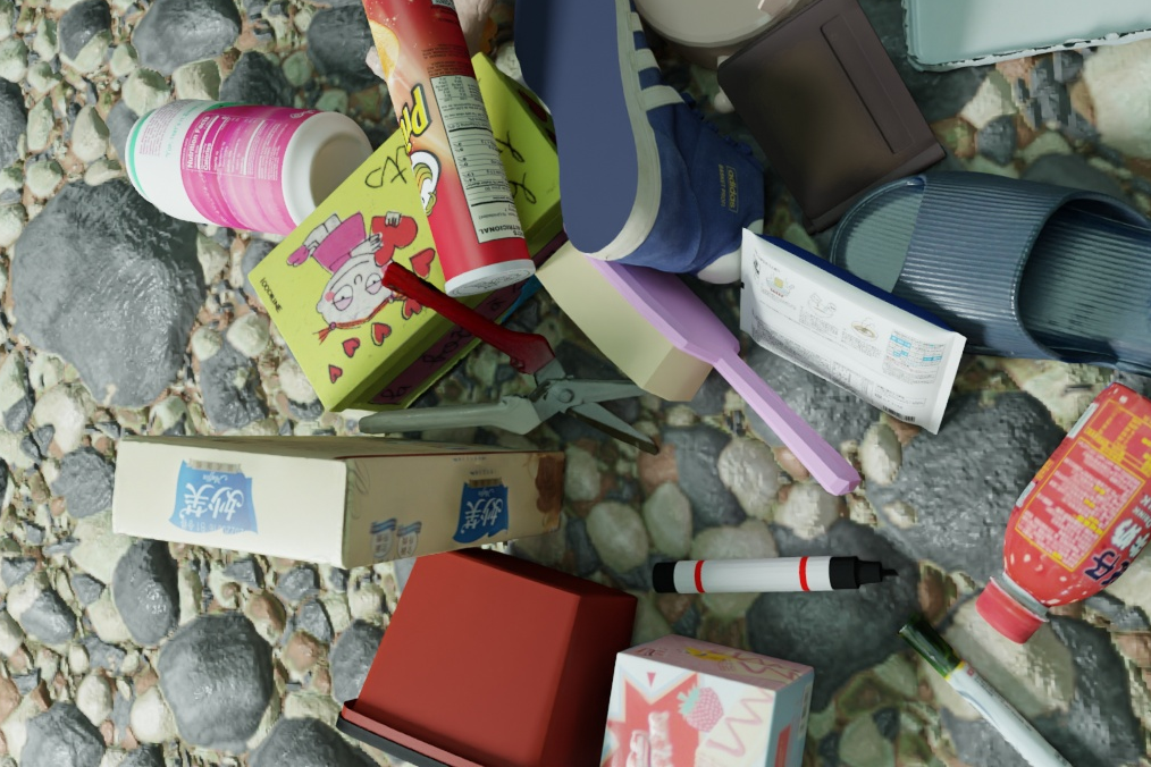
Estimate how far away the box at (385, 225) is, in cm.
67.9
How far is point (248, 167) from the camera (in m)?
0.694
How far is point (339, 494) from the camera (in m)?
0.576
